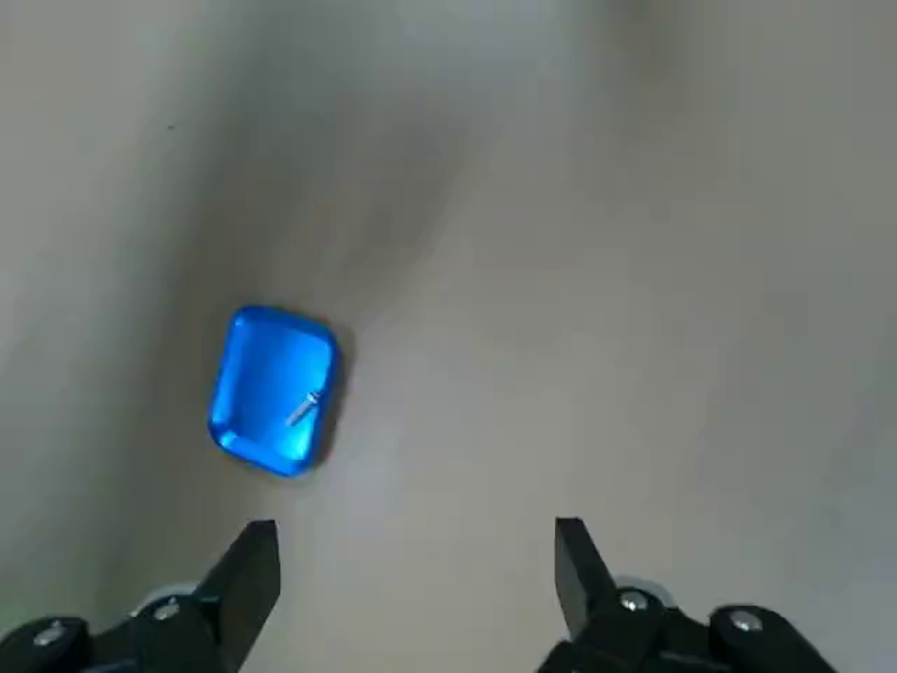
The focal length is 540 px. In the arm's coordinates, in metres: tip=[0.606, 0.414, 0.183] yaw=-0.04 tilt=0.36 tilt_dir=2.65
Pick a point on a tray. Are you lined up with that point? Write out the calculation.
Tray: at (276, 391)
Going straight down, the gripper lands at: (534, 438)
Gap right in the image: about -0.178 m
Gap up in the image: about 0.028 m
Image right, in the arm's axes = (cos(yaw), sin(yaw)) = (cos(-0.04), sin(-0.04)) = (0.999, -0.040)
Image up, in the arm's axes = (-sin(yaw), cos(yaw)) = (0.040, 0.999)
Move = gap right * image right + gap up * image up = -0.178 * (0.999, -0.040) + 0.028 * (0.040, 0.999) = (-0.177, 0.035) m
New position = tip + move = (0.606, 0.414) + (-0.177, 0.035) = (0.429, 0.449) m
Length of the move = sqrt((-0.177)^2 + 0.035^2) = 0.180 m
Lined up (within 0.02 m)? 0.180 >= 0.02, so no
